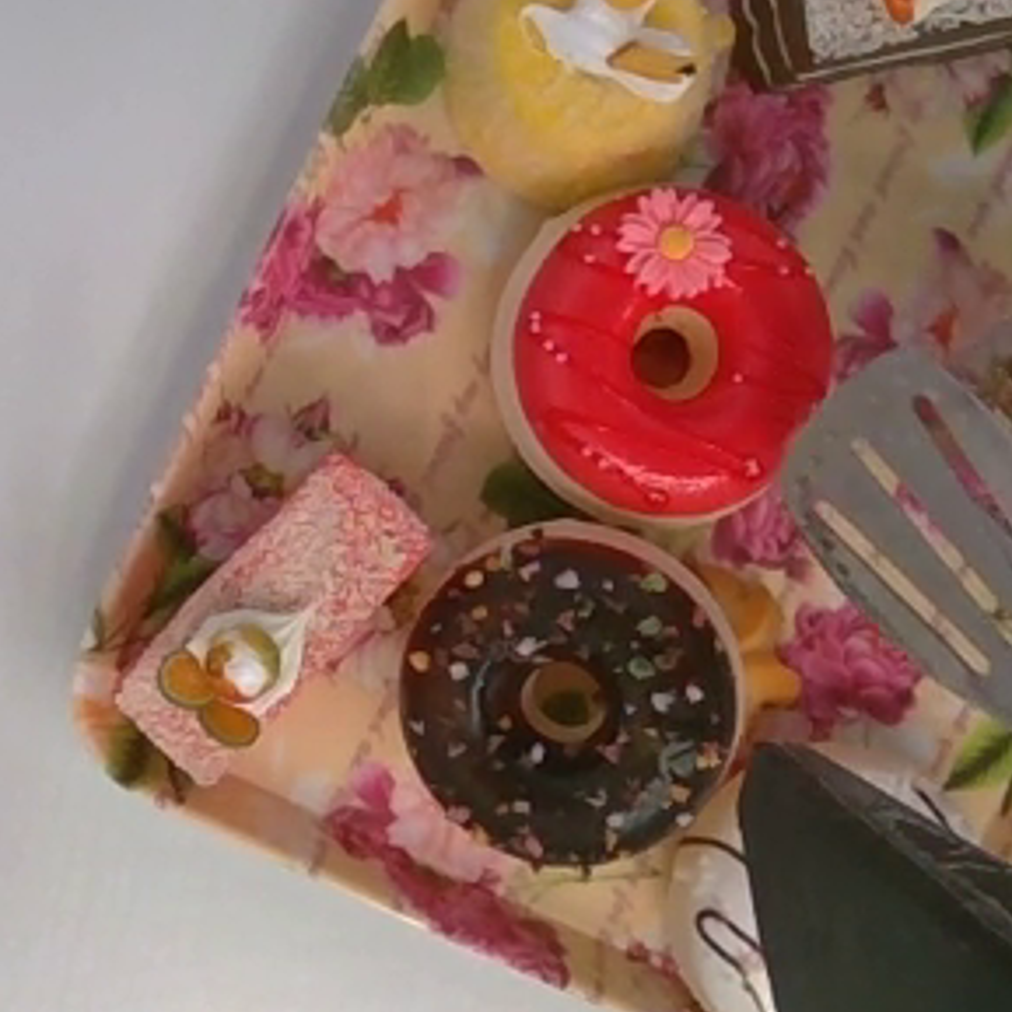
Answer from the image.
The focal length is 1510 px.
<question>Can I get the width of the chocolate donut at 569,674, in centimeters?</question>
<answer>approx. 6.5cm</answer>
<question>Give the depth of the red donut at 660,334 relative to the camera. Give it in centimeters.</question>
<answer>approx. 30.9cm</answer>
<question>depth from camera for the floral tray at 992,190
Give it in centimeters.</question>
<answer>approx. 32.7cm</answer>
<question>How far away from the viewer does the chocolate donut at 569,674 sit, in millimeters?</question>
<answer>approx. 292mm</answer>
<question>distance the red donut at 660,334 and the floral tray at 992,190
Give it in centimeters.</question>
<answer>approx. 8.6cm</answer>
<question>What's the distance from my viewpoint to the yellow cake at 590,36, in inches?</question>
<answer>approx. 11.1in</answer>
